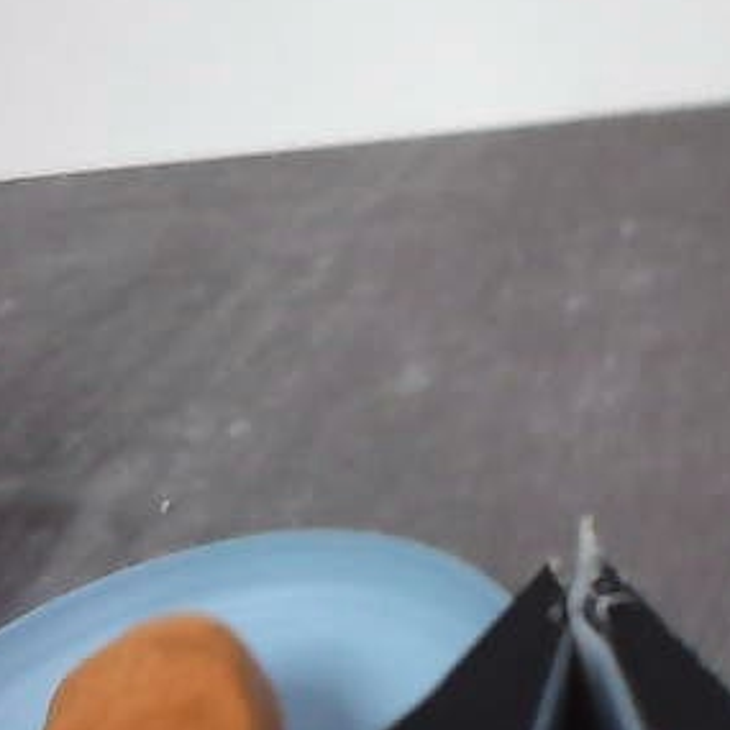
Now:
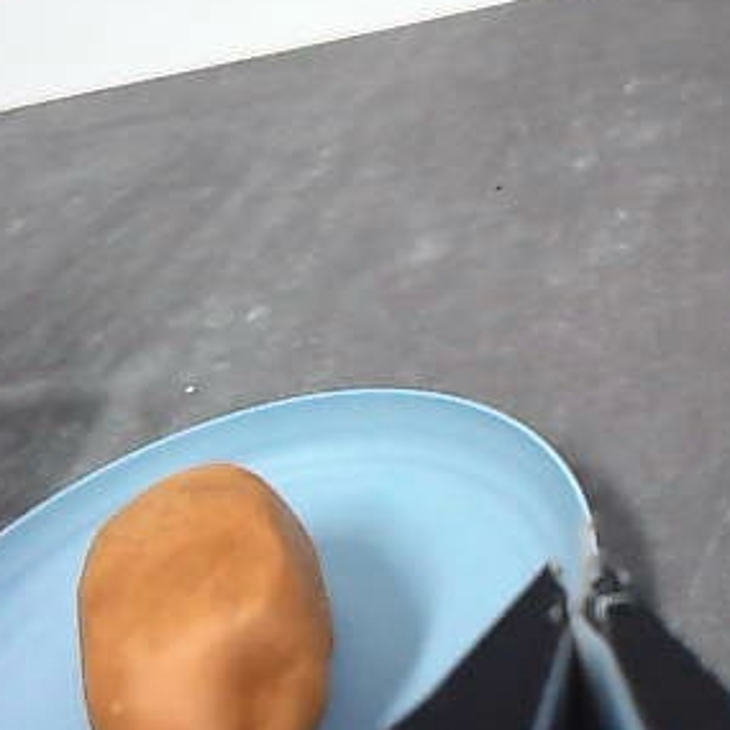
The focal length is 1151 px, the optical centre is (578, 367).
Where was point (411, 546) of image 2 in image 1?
[376, 703]
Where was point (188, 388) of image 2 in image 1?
[164, 503]
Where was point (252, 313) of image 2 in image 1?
[234, 428]
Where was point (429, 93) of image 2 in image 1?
[429, 212]
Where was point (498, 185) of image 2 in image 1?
[490, 317]
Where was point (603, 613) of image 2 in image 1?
on the gripper
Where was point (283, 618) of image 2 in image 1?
out of view
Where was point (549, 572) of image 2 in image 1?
on the gripper
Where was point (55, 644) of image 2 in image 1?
out of view
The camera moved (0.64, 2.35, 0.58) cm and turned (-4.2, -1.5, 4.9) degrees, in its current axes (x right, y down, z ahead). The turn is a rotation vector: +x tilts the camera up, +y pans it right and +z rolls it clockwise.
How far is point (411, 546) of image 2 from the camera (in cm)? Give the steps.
Match in image 1: (376, 703)
Lens distortion: small
With the camera's turn undone = (376, 703) rotated by (4.2, 1.5, -4.9) degrees = (436, 626)
Parallax in y = 626 - 546 = 80 px
Pixels from centre = 626 - 367 = 259 px
Depth = (focal length · move down - pixels from centre · move ahead) / parallax = (1151 · 2.35 - 259 · 0.58) / 80 = (2704.85 - 150.22) / 80 = 2554.63 / 80 = 31.9 cm
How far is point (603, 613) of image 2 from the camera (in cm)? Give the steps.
Match in image 1: it moves with the camera, so can't triangulate
Depth by eye ≈ 11.3 cm
